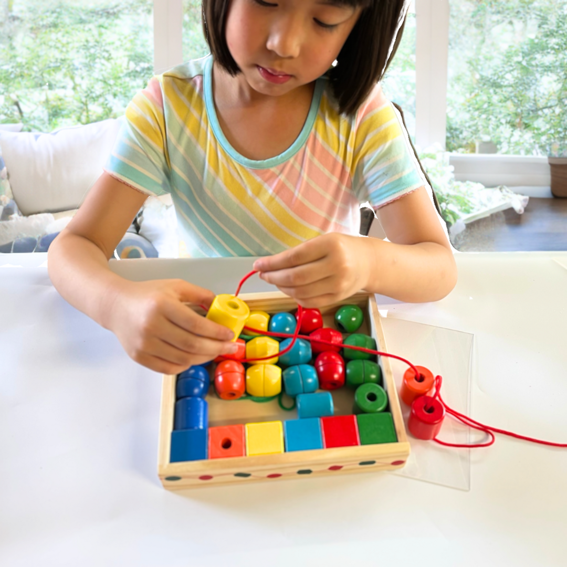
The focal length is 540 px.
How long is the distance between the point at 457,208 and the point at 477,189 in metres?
0.19

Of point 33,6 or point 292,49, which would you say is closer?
point 292,49

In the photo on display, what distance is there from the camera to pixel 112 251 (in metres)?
0.74

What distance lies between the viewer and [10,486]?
1.62 ft

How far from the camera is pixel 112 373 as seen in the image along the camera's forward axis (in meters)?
0.61

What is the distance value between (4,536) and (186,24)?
1974 mm

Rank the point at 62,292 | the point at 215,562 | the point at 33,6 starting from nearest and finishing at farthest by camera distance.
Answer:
the point at 215,562, the point at 62,292, the point at 33,6

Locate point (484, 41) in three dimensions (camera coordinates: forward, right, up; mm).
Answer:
(2104, 788, 949)

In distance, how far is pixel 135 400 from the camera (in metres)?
0.58

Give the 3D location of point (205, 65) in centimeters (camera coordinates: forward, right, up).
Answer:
(80, -12, 33)

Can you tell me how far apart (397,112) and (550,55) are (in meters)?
1.63

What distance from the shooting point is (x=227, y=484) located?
19.5 inches

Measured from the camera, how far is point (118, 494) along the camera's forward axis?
485mm

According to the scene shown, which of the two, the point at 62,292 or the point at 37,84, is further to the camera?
the point at 37,84

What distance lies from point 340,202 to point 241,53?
314 millimetres

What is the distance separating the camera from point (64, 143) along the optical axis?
5.45ft

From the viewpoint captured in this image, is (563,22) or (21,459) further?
(563,22)

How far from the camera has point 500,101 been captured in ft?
7.06

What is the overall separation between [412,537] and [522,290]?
1.34 feet

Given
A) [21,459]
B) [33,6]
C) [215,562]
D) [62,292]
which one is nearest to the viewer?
[215,562]

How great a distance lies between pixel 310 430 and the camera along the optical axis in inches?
19.8

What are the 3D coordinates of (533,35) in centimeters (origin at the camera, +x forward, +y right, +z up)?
(209, 97, 96)

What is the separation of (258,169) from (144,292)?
1.07 ft
